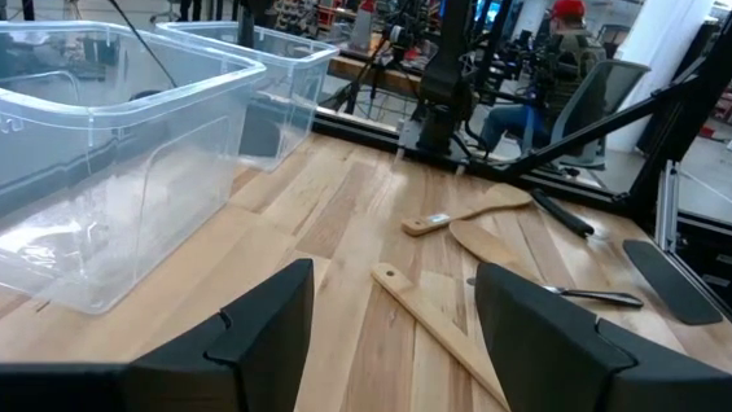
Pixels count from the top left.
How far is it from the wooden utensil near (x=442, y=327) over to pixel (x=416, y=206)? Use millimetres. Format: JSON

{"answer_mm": 279}

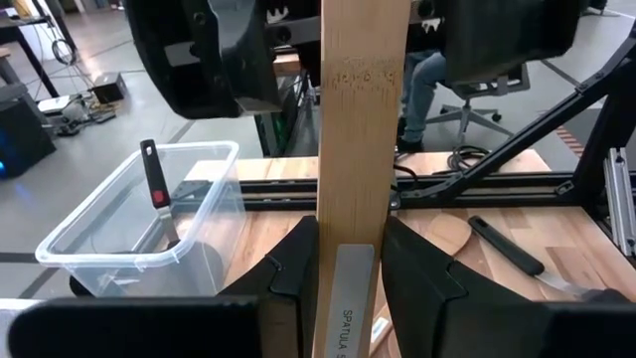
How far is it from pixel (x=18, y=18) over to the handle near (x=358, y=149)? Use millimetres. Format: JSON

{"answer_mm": 4982}

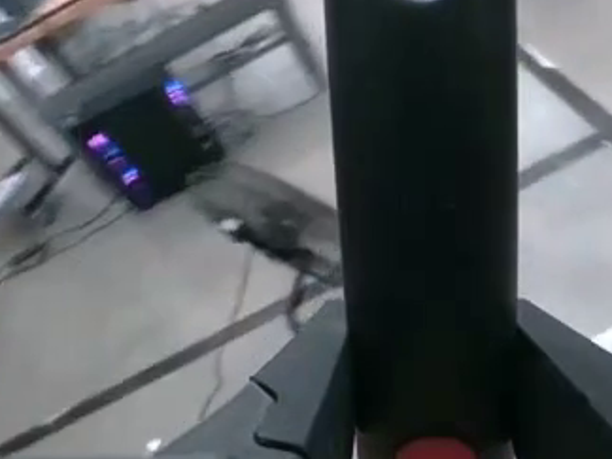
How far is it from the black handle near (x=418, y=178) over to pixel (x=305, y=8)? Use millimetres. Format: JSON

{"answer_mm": 3493}

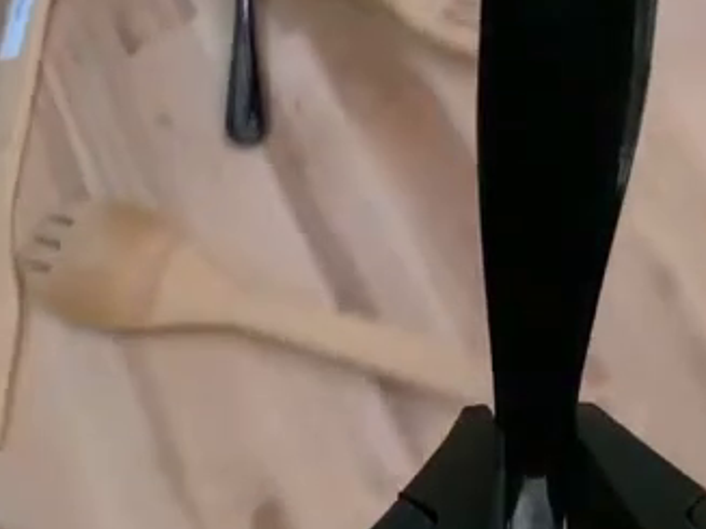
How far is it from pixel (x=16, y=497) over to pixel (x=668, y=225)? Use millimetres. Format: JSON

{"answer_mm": 314}

